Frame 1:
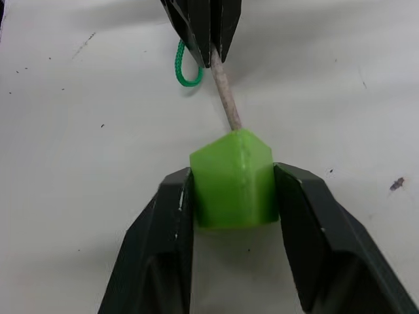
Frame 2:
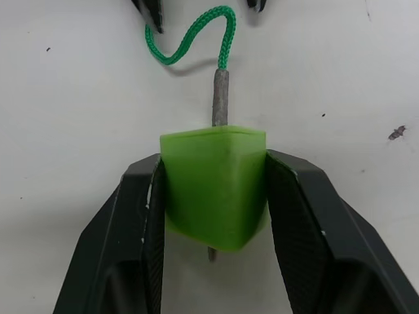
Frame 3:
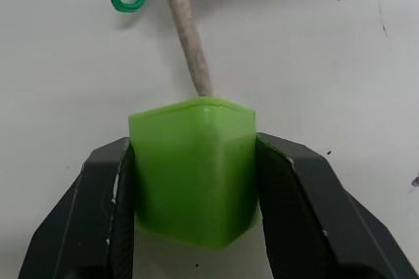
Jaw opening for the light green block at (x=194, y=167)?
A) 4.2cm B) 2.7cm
B
